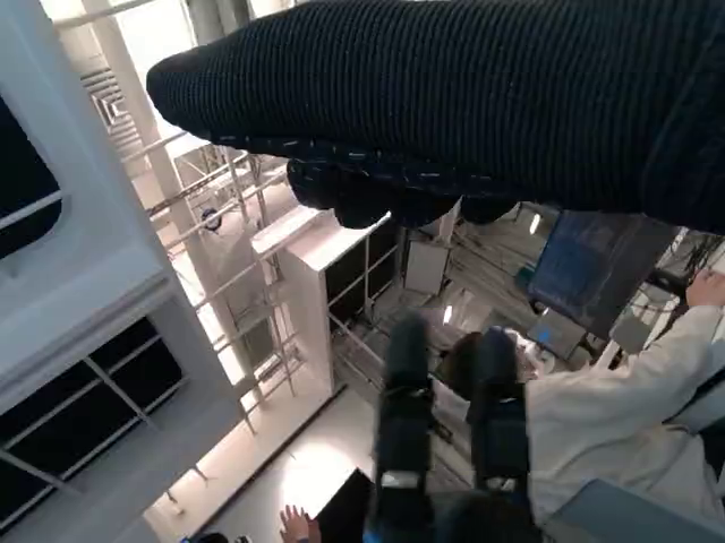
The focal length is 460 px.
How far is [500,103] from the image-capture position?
0.204 ft

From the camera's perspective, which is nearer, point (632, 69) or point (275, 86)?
point (632, 69)

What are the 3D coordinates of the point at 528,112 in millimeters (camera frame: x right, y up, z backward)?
(23, 21, -61)

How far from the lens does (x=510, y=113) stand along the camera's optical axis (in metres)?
0.062

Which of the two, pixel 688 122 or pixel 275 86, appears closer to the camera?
pixel 688 122

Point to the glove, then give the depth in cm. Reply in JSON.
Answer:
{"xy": [453, 102], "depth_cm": 6.4}

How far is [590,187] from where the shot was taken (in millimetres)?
62

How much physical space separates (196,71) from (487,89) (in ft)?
0.172

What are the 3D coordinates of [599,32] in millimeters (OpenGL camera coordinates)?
(29, 29, -55)

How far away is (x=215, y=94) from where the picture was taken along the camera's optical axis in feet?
0.264

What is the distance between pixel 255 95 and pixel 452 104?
0.034m

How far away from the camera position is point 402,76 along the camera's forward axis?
0.216 ft

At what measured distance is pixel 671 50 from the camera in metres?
0.051

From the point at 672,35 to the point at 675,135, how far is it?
11 mm

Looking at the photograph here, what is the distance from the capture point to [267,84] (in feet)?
0.249

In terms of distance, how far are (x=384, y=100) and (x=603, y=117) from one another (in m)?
0.030

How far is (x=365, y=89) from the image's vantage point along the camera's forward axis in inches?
2.70
